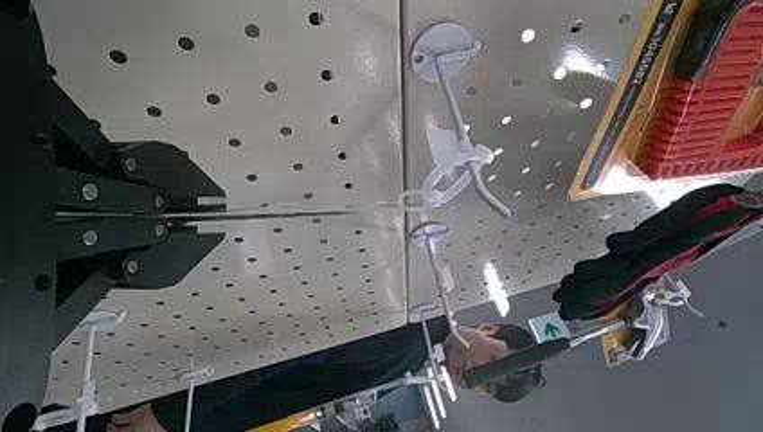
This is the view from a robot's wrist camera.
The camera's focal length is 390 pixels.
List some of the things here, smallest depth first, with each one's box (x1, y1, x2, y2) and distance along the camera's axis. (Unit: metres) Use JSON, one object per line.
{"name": "red plastic tool", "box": [639, 0, 763, 180], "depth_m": 0.158}
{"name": "white metal hook", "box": [410, 23, 511, 218], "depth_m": 0.202}
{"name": "black and red glove", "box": [552, 184, 763, 320], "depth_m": 0.276}
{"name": "white metal hook", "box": [410, 221, 470, 347], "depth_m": 0.343}
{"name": "white metal hook", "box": [178, 367, 214, 432], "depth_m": 0.453}
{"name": "black handled metal tool", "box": [462, 320, 628, 389], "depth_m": 0.466}

